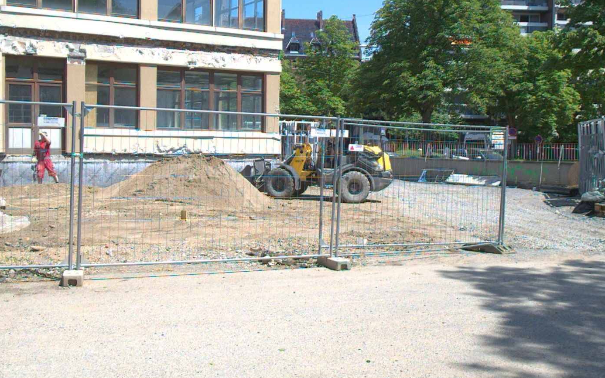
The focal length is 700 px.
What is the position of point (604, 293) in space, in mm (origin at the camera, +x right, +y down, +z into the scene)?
(3496, 1146, 8342)

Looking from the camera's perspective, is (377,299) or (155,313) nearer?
(155,313)

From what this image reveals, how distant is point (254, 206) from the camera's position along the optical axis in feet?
62.0

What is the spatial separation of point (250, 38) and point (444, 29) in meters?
14.3

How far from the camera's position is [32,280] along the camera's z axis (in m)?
8.24

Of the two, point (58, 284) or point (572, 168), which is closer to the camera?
point (58, 284)

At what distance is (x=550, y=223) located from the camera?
54.9 ft

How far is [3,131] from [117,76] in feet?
23.6

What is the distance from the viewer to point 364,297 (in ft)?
25.9

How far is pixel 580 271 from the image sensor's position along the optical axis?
9863 mm

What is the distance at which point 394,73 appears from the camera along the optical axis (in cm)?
3938

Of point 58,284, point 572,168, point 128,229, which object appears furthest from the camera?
point 572,168

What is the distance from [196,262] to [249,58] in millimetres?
22743

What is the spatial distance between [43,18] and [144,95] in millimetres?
4760

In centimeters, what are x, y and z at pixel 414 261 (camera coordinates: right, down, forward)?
(163, 102, 1042)

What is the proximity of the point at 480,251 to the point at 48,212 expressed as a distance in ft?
31.8

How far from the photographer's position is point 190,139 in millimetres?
29287

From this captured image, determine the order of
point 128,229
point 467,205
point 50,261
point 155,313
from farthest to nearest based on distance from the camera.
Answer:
point 467,205, point 128,229, point 50,261, point 155,313

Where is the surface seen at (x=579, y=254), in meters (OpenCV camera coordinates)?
(4.48, 1.01, 11.65)

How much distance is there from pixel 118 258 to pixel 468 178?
84.9ft

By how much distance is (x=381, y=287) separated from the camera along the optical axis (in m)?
8.45

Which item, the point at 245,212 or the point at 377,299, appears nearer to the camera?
the point at 377,299

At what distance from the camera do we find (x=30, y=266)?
814cm
